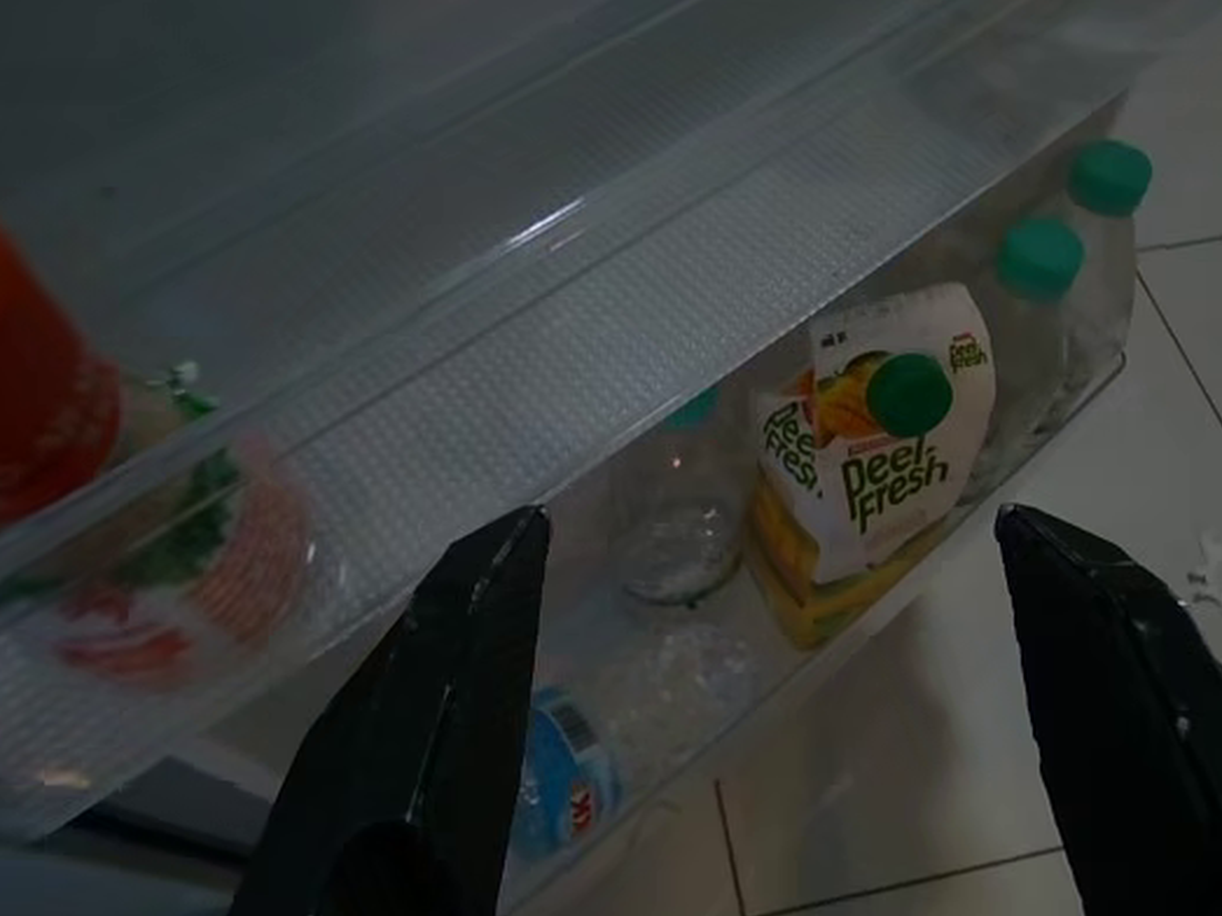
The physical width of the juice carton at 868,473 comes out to 7 cm.
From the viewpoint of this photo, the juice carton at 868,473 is 32 cm away.
